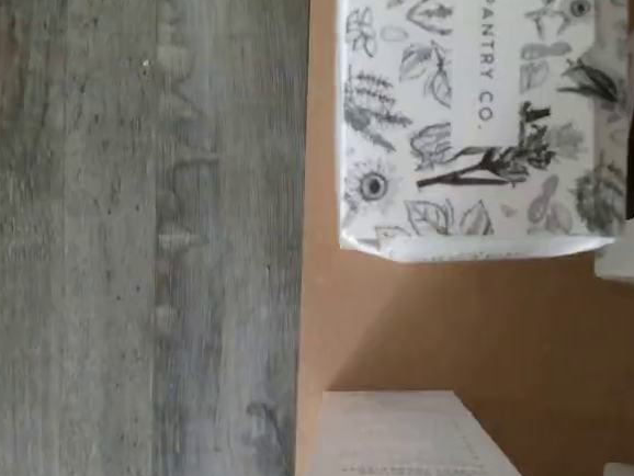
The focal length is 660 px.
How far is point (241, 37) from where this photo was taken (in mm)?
408

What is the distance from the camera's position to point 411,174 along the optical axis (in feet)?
0.482

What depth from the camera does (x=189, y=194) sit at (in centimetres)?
40.6

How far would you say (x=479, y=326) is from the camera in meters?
0.326

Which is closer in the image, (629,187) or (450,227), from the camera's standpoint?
(450,227)

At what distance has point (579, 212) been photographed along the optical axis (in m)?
0.142

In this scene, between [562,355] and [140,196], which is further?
[140,196]

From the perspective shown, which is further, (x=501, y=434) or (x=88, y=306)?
(x=88, y=306)

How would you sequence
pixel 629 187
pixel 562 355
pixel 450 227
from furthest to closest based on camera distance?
1. pixel 562 355
2. pixel 629 187
3. pixel 450 227

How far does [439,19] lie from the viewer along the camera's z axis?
0.148m

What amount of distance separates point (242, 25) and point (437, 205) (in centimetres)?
29.9

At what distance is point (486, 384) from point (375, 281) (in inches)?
2.94

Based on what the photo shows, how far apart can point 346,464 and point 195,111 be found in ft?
0.870

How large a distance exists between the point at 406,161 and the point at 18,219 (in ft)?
1.070

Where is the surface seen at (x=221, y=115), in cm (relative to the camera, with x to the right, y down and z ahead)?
(-5.8, -7.4, 40.7)

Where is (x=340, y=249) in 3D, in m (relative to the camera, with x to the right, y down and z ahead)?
(0.012, 0.006, 0.332)

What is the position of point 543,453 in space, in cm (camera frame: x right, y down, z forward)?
(11.1, 10.6, 32.2)

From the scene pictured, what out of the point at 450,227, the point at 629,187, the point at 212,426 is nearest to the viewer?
the point at 450,227

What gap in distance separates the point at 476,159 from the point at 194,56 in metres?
0.300

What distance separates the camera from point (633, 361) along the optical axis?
0.321 m

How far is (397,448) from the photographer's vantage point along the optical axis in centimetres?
22.0

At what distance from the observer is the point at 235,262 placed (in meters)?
0.404

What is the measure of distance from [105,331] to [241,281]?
87 mm
